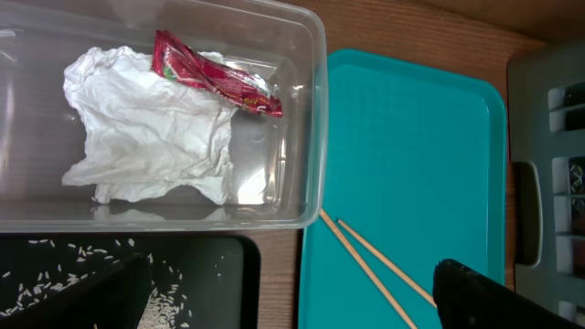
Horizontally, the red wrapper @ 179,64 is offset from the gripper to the left.
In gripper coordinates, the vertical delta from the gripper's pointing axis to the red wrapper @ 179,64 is 35 mm up.
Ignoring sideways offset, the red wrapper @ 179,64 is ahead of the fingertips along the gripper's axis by 225 mm.
